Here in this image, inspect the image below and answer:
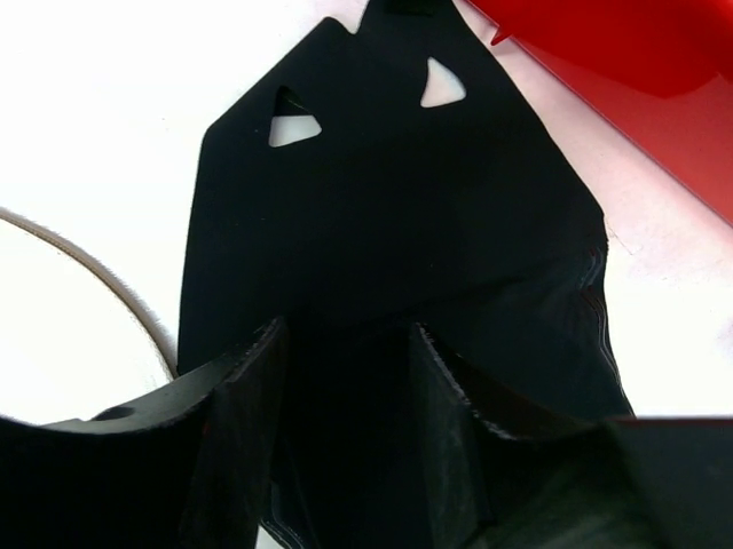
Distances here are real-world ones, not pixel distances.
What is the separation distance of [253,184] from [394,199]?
0.048m

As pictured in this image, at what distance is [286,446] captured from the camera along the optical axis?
0.503ft

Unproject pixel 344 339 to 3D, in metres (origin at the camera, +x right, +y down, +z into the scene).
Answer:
(-0.007, 0.021, 0.155)

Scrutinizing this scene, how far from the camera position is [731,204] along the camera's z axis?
7.06 inches

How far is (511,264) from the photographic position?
169mm

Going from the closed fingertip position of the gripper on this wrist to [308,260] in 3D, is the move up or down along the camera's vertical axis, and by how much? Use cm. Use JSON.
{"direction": "up", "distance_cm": 2.3}

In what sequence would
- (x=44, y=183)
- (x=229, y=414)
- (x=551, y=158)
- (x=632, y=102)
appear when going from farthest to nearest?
1. (x=551, y=158)
2. (x=632, y=102)
3. (x=44, y=183)
4. (x=229, y=414)

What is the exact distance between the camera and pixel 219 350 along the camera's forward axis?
0.145 m

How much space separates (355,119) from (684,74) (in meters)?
0.096

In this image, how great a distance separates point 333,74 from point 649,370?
18.8cm

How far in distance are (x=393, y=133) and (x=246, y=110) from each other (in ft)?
0.160

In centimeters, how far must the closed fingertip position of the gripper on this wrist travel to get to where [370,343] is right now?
1.3

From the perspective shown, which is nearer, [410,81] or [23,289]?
[23,289]

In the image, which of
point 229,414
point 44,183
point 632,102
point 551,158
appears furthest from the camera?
point 551,158

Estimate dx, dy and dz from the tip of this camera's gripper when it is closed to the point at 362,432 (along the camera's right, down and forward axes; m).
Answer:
(0.005, 0.038, 0.010)

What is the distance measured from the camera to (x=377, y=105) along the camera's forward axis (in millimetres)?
151

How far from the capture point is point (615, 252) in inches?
7.47

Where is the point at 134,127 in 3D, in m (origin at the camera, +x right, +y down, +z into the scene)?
(-0.069, -0.045, 0.133)

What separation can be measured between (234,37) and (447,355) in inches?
4.52

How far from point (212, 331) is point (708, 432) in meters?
0.135

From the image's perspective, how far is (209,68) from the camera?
13.7 centimetres

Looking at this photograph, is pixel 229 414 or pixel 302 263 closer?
pixel 229 414

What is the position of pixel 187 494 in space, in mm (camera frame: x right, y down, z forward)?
(-27, 34, 69)

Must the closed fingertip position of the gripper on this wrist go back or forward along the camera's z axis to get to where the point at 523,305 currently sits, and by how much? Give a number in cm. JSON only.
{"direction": "forward", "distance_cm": 2.4}

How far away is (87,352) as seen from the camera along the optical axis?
13.6cm

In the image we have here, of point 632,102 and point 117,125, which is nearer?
point 117,125

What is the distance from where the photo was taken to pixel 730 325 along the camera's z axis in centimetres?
21.5
